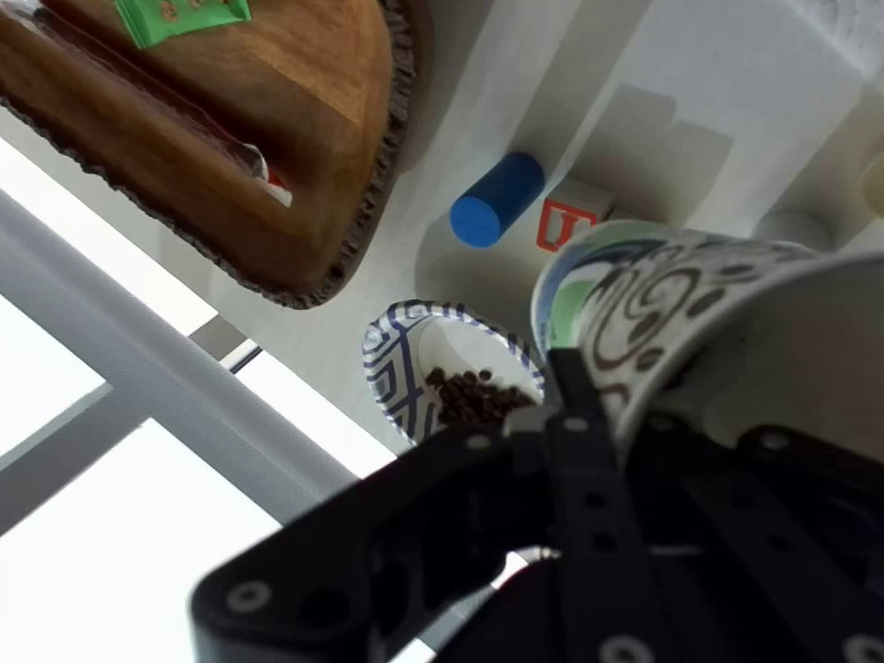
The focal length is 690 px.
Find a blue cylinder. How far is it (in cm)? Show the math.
Position in the image: (489, 206)
Edges: (478, 181), (516, 218)
Apparent size = √((516 - 478)² + (218 - 181)²) = 53 px
Physical size ≈ 2.7 cm
Distance = focal length · physical size / apparent size = 690 · 2.7 / 53 = 35.2 cm
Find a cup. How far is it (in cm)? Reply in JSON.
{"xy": [681, 342], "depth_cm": 12.5}
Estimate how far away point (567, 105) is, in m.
0.356
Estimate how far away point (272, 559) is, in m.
0.092
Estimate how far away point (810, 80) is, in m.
0.298
